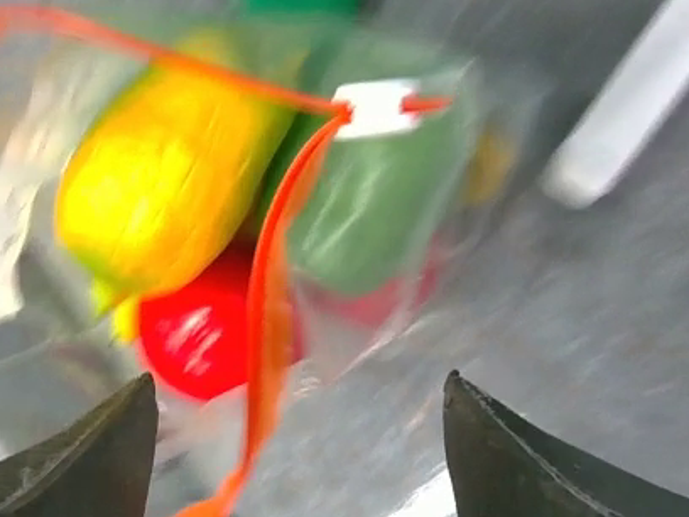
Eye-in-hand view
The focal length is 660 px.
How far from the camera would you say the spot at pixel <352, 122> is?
Somewhere near 8.9 in.
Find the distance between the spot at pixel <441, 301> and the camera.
The depth is 14.4 in.
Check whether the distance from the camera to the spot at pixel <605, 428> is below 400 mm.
Yes
